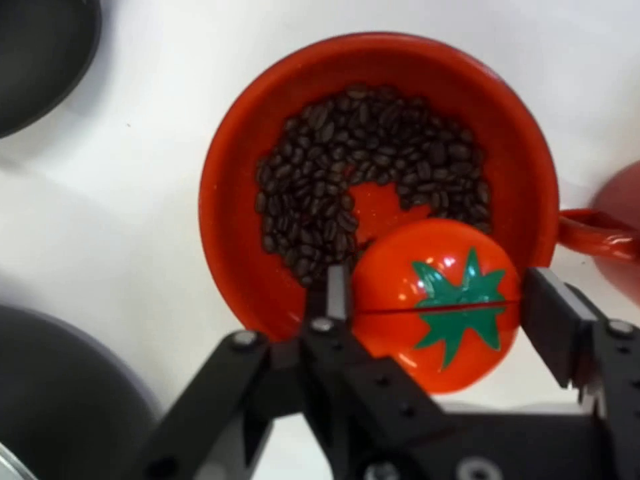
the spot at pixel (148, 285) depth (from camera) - 0.312 m
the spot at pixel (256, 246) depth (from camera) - 0.265 m
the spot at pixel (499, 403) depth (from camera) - 0.296 m
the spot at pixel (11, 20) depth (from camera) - 0.262 m
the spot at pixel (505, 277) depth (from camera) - 0.159 m
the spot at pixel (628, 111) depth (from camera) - 0.242 m
